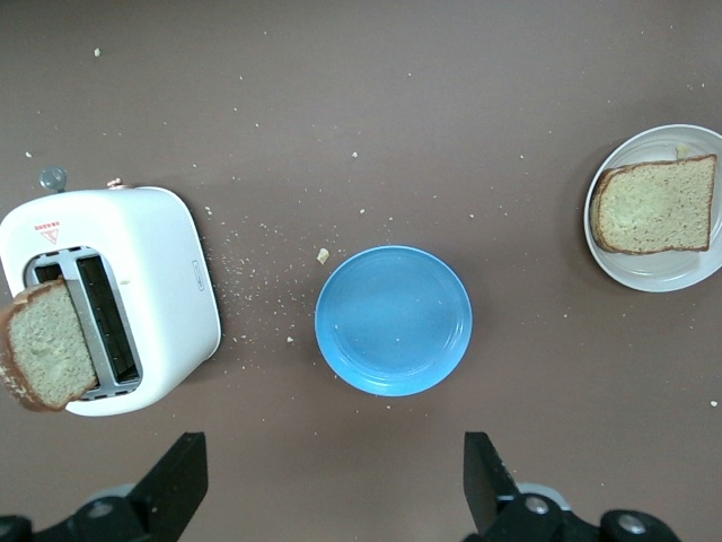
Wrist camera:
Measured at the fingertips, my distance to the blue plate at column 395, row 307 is 40.2 centimeters.
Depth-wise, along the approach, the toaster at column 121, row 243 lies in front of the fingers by 24.3 centimeters.
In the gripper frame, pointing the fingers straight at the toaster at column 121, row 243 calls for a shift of 21.5 centimeters to the left and 7.1 centimeters up.
